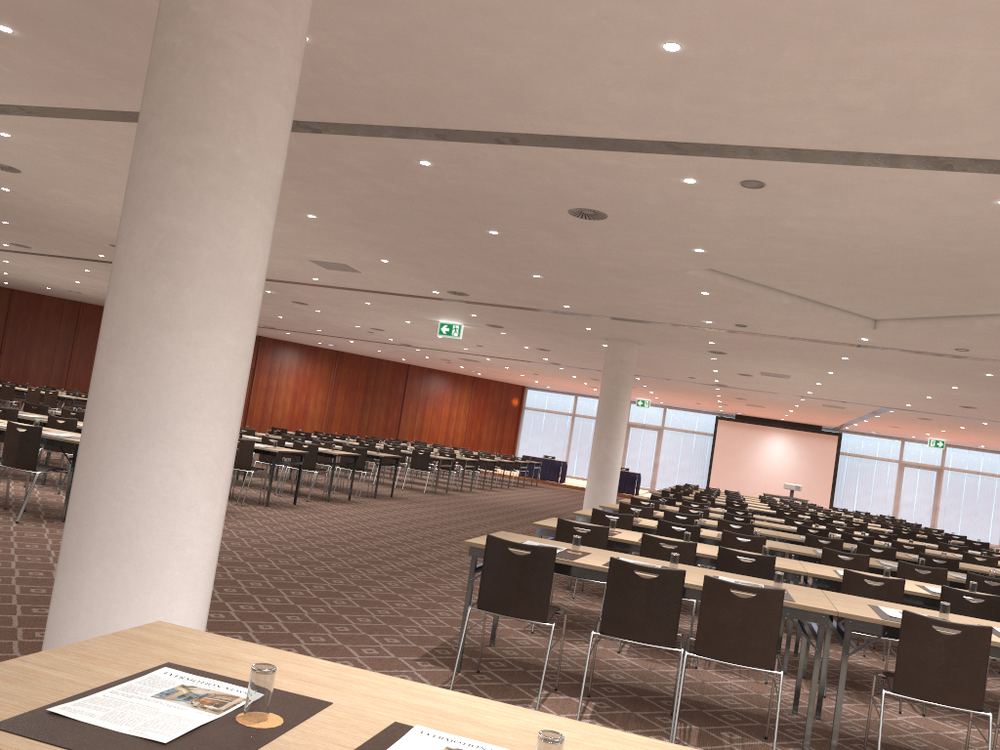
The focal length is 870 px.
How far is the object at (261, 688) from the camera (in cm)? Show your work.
Opposite edges: (265, 662), (256, 712)
True size ≈ 11.2 cm
Size in the image = √((265 − 256)² + (712 − 662)²) = 51 px
Distance = focal length × true size ÷ size in the image = 870 × 11.2 ÷ 51 = 191.1 cm
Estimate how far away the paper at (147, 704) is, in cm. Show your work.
Opposite edges: (47, 710), (247, 690)
True size ≈ 44.5 cm
Size in the image = √((247 − 47)² + (710 − 690)²) = 201 px
Distance = focal length × true size ÷ size in the image = 870 × 44.5 ÷ 201 = 192.6 cm
